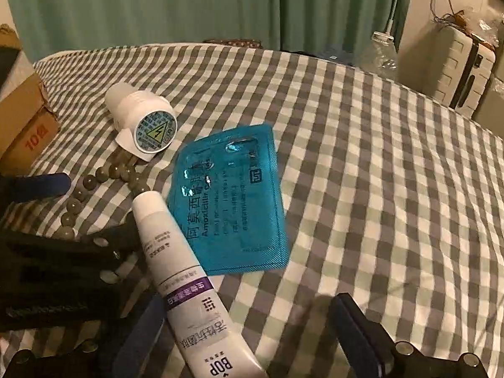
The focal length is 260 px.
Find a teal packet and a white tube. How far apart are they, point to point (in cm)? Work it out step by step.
Teal packet: at (225, 201), depth: about 13.5 cm
White tube: at (223, 364), depth: about 9.9 cm
Gap in the image plane: about 7.2 cm
Depth gap = 13.5 - 9.9 = 3.6 cm
Straight-line distance = sqrt(gap in the image plane^2 + depth gap^2) = sqrt(7.2^2 + 3.6^2) = 8.0 cm
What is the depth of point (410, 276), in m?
0.112
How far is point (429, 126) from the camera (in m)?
0.169
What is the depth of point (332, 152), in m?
0.157
